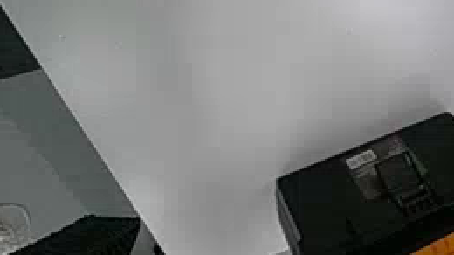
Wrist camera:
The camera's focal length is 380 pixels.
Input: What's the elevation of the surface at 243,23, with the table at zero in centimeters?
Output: 0.0 cm
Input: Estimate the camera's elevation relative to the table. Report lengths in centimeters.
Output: 27.5 cm
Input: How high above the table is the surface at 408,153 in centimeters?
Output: 6.1 cm
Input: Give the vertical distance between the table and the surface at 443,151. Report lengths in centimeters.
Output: 7.2 cm
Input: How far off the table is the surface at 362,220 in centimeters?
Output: 11.8 cm
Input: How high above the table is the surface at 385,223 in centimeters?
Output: 13.5 cm
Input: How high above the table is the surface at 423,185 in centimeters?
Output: 11.0 cm
